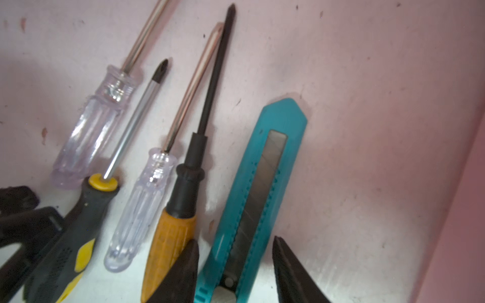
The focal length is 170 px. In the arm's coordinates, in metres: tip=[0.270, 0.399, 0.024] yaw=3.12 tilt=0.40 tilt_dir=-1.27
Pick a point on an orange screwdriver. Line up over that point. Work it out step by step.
Orange screwdriver: at (170, 236)
Going straight down, the gripper lands at: (231, 247)
Error right in the image ≈ -0.031 m
Error up in the image ≈ 0.008 m
Image right, in the arm's axes = (cos(yaw), sin(yaw)) = (cos(3.12), sin(3.12)) = (-1.000, 0.022)
Image up, in the arm's axes = (-sin(yaw), cos(yaw)) = (-0.022, -1.000)
Move = error right · image right + error up · image up = -0.031 · (-1.000, 0.022) + 0.008 · (-0.022, -1.000) = (0.031, -0.009) m
Goal = tip + move = (0.270, 0.399) + (0.031, -0.009) = (0.301, 0.390) m
Length of the move = √(0.031² + (-0.009)²) = 0.032 m
Lined up already (within 0.02 m)? 0.032 ≥ 0.02, so no
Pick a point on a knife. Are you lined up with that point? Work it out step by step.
Knife: at (262, 168)
Going straight down, the gripper lands at: (231, 247)
Error right in the image ≈ 0.016 m
Error up in the image ≈ 0.041 m
Image right, in the arm's axes = (cos(yaw), sin(yaw)) = (cos(3.12), sin(3.12)) = (-1.000, 0.022)
Image up, in the arm's axes = (-sin(yaw), cos(yaw)) = (-0.022, -1.000)
Move = error right · image right + error up · image up = 0.016 · (-1.000, 0.022) + 0.041 · (-0.022, -1.000) = (-0.017, -0.041) m
Goal = tip + move = (0.270, 0.399) + (-0.017, -0.041) = (0.253, 0.358) m
Length of the move = √((-0.017)² + (-0.041)²) = 0.044 m
Lined up (within 0.02 m)? 0.044 ≥ 0.02, so no
